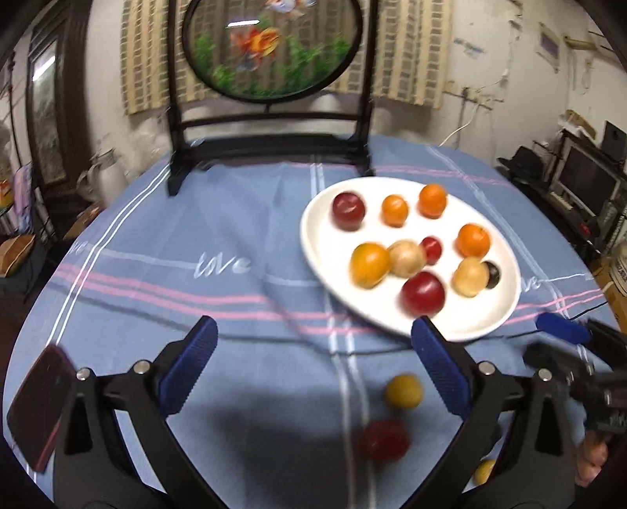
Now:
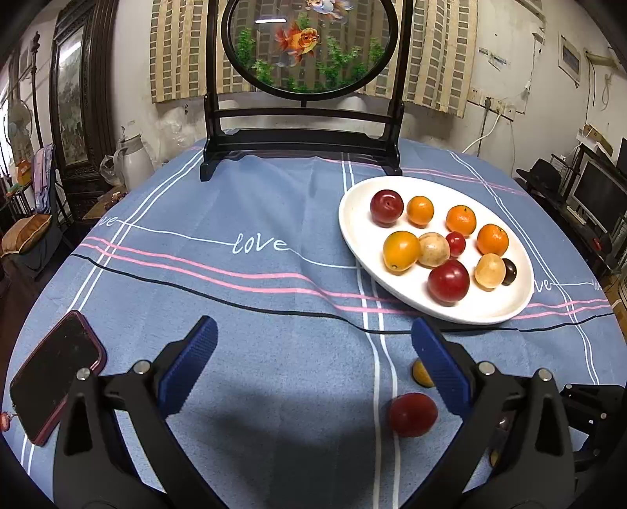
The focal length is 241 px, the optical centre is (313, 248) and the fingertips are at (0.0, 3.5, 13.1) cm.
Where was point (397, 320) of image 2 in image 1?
[367, 339]
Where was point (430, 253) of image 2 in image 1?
[403, 262]
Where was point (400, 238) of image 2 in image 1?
[367, 251]
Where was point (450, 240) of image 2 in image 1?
[426, 245]
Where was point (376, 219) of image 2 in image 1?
[344, 228]
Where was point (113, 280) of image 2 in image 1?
[85, 310]
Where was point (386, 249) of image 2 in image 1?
[352, 263]
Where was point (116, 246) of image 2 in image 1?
[87, 272]
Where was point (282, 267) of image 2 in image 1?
[245, 288]
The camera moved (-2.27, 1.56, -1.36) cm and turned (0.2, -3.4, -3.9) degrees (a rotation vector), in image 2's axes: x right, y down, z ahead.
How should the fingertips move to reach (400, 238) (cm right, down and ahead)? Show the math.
Same point in image 1: (367, 251)
Lens distortion: too large to triangulate
Estimated depth ≈ 21.4 cm
Right of the camera ≈ 8.1 cm
Down from the camera ≈ -0.9 cm
Offset = (right, down, depth) - fingertips = (8.1, -0.9, 21.4) - (0.0, 3.5, 13.1) = (8.1, -4.4, 8.3) cm
Between the fingers? no
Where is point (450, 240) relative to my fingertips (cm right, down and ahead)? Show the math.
Same point in image 1: (426, 245)
Lens distortion: too large to triangulate
Estimated depth ≈ 23.7 cm
Right of the camera ≈ 15.2 cm
Down from the camera ≈ -0.9 cm
Offset = (right, down, depth) - fingertips = (15.2, -0.9, 23.7) - (0.0, 3.5, 13.1) = (15.2, -4.4, 10.6) cm
Between the fingers? no
